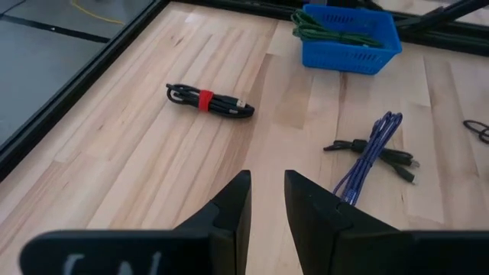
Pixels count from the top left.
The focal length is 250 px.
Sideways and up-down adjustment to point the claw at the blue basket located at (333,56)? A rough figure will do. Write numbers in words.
Right by one hundred twenty-six millimetres, up by forty-seven millimetres.
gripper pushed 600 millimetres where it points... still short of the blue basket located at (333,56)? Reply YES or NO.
NO.
